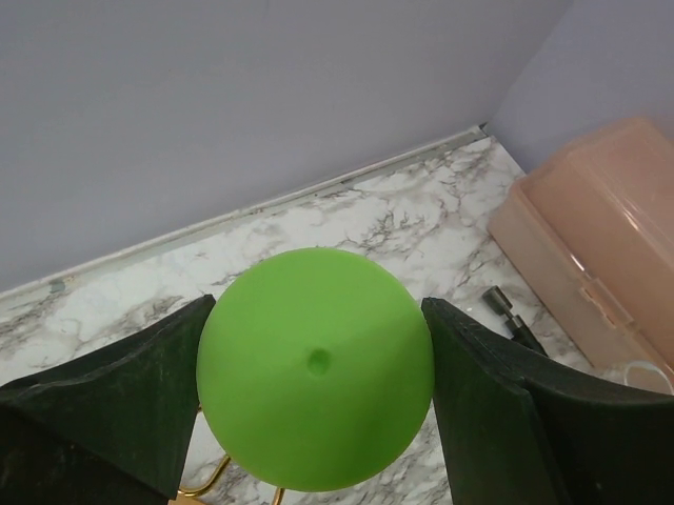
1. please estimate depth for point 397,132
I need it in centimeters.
70.4 centimeters
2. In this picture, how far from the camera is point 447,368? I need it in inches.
4.6 inches
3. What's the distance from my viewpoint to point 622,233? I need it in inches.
20.3 inches
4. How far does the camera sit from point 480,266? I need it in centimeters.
68.1 centimeters
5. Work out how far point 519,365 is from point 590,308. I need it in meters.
0.585 meters
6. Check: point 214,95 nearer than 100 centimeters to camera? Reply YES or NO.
YES
